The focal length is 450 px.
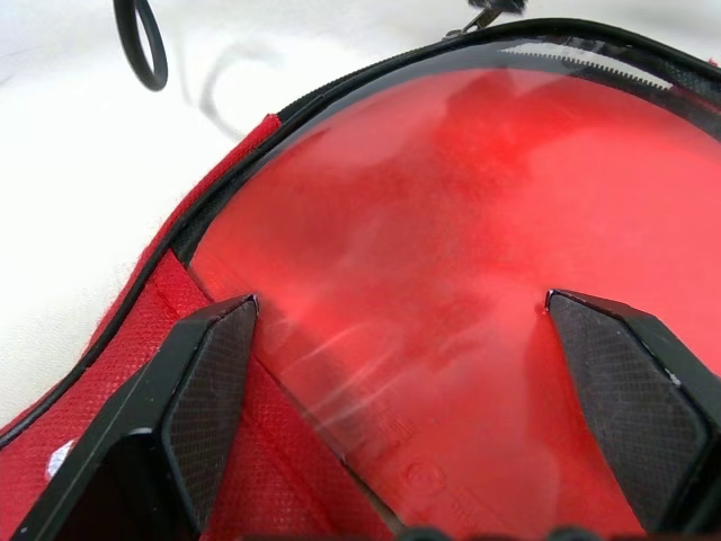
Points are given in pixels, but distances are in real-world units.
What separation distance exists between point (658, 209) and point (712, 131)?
0.036 metres

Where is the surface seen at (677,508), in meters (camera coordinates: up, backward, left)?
(-0.034, -0.062, -0.046)

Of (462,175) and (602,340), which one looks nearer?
(602,340)

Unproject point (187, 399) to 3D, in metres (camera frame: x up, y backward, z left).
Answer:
(-0.020, -0.066, 0.025)

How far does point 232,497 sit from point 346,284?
5.1cm

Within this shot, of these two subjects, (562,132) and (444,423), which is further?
(562,132)

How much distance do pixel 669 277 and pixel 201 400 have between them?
0.360 ft

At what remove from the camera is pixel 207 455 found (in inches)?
2.77

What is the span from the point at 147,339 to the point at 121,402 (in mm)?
36

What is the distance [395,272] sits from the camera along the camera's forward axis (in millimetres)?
109

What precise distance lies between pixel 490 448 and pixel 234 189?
0.087 metres

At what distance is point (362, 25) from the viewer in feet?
0.582

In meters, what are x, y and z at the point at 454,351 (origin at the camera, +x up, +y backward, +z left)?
(-0.019, -0.099, -0.022)

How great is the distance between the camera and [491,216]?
0.116m

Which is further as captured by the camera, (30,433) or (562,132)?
(562,132)

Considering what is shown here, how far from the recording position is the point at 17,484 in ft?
0.272

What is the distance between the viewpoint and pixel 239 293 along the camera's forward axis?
0.106 m

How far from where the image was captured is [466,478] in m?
0.088

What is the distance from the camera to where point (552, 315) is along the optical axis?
97mm

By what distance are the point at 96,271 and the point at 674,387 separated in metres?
0.134

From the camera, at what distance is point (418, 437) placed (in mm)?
91
